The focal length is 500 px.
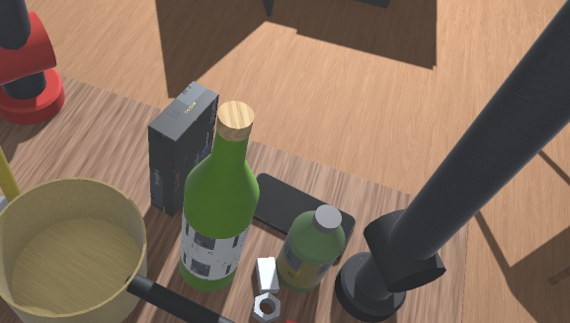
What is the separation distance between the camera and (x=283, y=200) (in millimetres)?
718

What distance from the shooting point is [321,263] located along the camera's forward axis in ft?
1.892

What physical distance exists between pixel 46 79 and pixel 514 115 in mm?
638

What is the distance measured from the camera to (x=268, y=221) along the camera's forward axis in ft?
2.271

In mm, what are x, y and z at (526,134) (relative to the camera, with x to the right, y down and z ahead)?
(167, -18, 365)

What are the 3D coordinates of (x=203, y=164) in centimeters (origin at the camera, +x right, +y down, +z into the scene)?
(-7.7, 0.3, 46.4)

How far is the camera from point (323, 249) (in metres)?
0.565

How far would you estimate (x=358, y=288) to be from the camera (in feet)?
2.073

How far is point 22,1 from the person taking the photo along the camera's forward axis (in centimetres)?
59.6

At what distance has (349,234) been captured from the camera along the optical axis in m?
0.707

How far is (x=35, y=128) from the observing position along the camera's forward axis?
0.711 meters

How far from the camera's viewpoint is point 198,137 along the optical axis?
1.966 feet

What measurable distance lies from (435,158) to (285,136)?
52.2 cm

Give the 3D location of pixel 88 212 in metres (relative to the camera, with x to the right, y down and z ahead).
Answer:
(-0.259, 0.068, 0.633)
